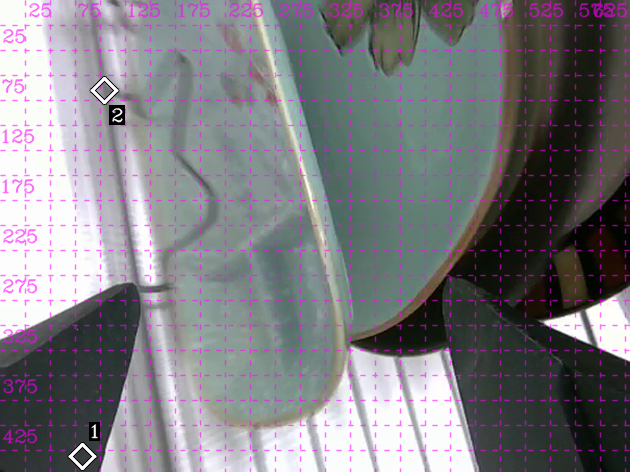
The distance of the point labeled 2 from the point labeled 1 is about 26.4 cm.
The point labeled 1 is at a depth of 11.3 cm.
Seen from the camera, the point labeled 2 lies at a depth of 32.4 cm.
